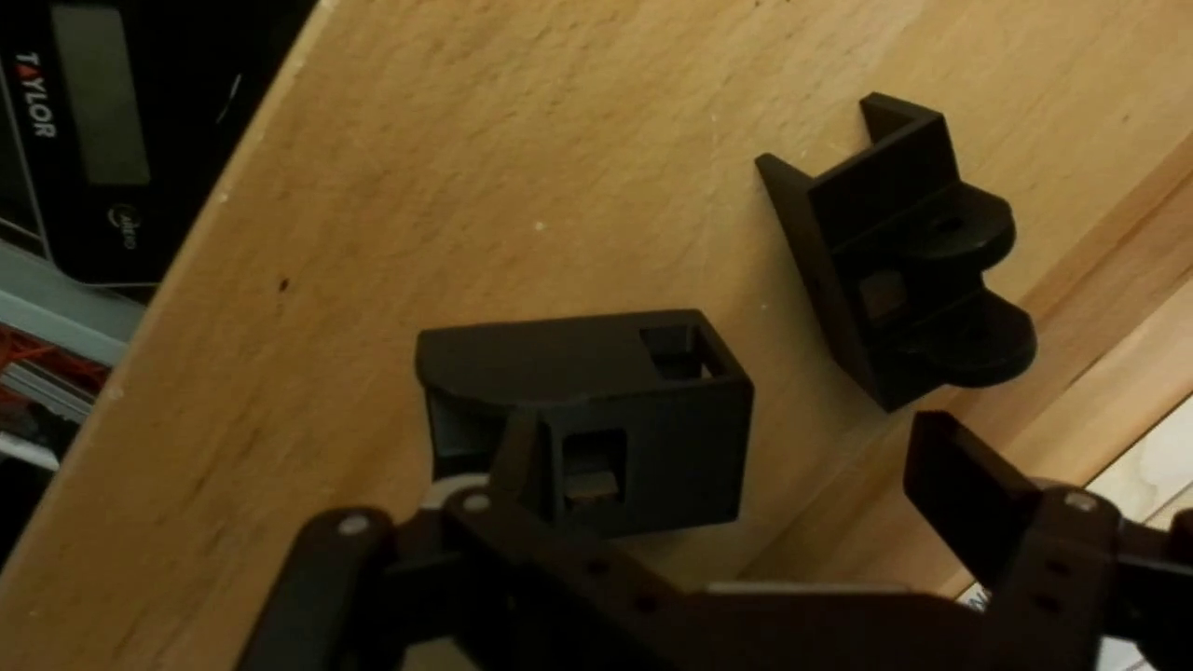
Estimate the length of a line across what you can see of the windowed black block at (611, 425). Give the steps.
True size ≈ 8.2 cm
Edges: (432, 440), (751, 415)
Apparent size = √((751 - 432)² + (440 - 415)²) = 320 px
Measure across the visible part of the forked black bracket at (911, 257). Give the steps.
True size ≈ 6.2 cm
Edges: (868, 147), (962, 387)
Apparent size = √((962 - 868)² + (387 - 147)²) = 258 px
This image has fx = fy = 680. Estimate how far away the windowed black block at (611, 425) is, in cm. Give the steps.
Distance = focal length · true size / apparent size = 680 · 8.2 / 320 = 17.4 cm
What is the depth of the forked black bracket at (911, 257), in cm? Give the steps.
Distance = focal length · true size / apparent size = 680 · 6.2 / 258 = 16.3 cm
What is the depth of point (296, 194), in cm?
16.4
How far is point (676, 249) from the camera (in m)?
0.189
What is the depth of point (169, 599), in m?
0.214
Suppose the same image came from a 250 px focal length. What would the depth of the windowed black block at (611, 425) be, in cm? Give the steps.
Distance = focal length · true size / apparent size = 250 · 8.2 / 320 = 6.4 cm
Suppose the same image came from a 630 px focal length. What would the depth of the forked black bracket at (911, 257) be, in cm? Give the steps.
Distance = focal length · true size / apparent size = 630 · 6.2 / 258 = 15.1 cm
